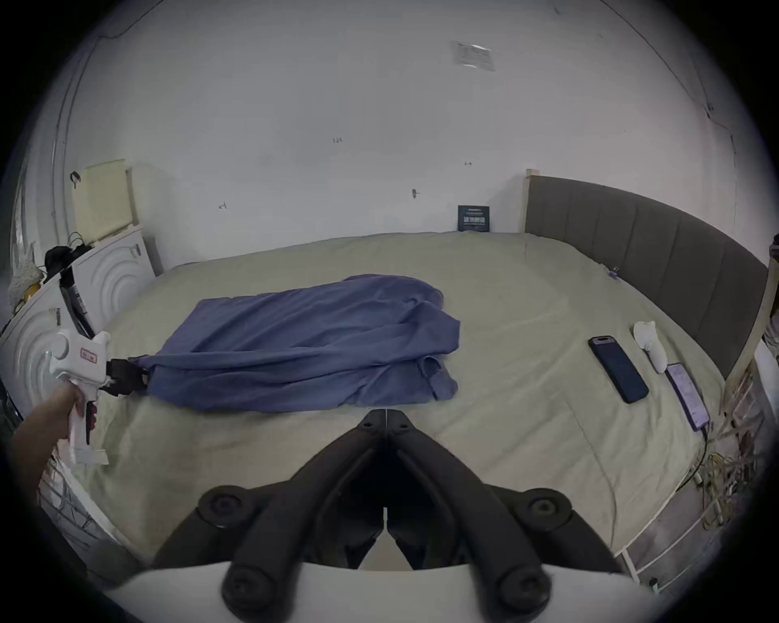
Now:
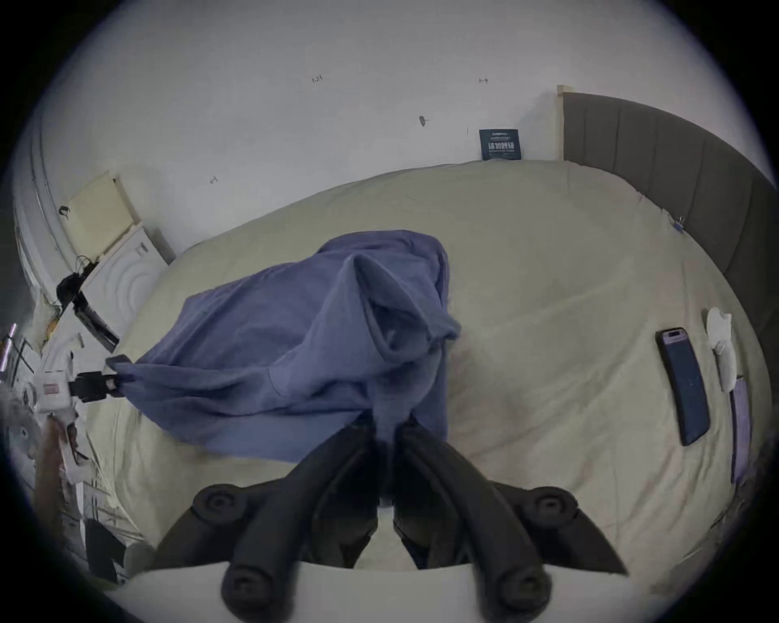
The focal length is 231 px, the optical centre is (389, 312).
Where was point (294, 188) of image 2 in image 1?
[297, 233]
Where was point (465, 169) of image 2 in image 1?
[444, 238]
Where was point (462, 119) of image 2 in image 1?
[445, 195]
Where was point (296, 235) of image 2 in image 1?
[306, 271]
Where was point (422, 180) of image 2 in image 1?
[410, 243]
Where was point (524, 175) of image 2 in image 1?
[491, 244]
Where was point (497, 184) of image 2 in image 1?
[470, 251]
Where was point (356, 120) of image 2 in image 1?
[361, 184]
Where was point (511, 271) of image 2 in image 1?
[480, 306]
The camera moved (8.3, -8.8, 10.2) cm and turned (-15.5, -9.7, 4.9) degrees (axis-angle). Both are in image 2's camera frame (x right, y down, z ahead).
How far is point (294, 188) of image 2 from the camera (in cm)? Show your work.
Match in image 1: (297, 233)
Lens distortion: too large to triangulate
Estimated depth ≈ 83.9 cm
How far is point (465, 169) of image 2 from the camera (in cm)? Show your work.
Match in image 1: (444, 238)
Lens distortion: too large to triangulate
Estimated depth ≈ 66.6 cm
